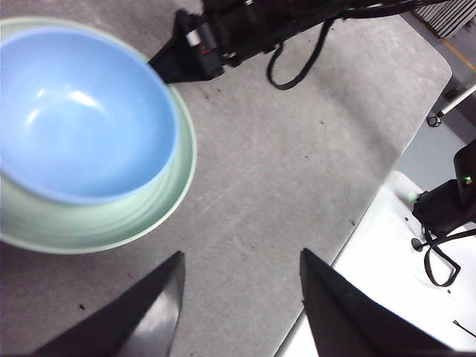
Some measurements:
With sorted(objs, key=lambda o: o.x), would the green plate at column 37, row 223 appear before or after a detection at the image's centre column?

Before.

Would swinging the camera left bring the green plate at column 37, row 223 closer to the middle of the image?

Yes.

